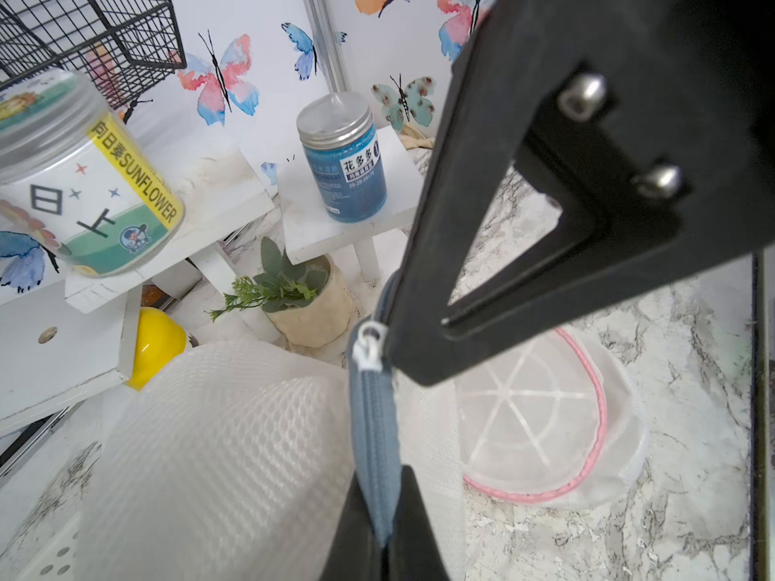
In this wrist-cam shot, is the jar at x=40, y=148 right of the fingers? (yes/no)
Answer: No.
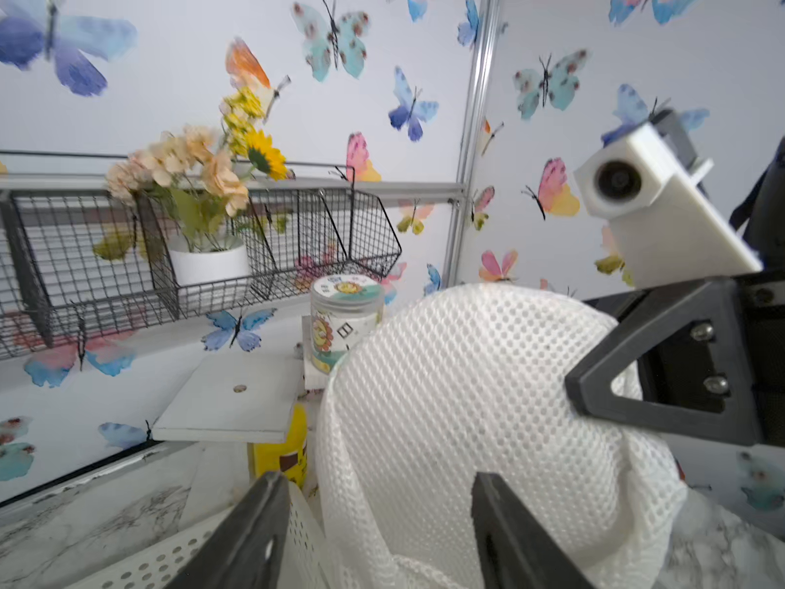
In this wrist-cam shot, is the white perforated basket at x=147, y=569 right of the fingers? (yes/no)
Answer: No.
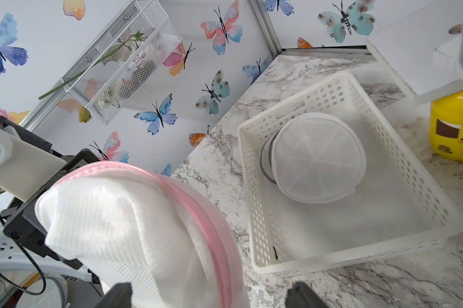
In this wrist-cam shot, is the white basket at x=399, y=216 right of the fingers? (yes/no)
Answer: Yes.
